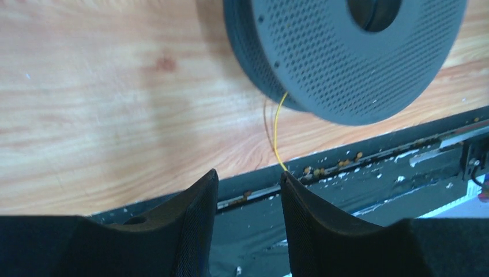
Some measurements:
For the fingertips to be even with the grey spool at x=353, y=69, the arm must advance 0.084 m.
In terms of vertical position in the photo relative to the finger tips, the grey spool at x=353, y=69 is further up.
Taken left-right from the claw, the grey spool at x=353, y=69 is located 0.080 m to the right.
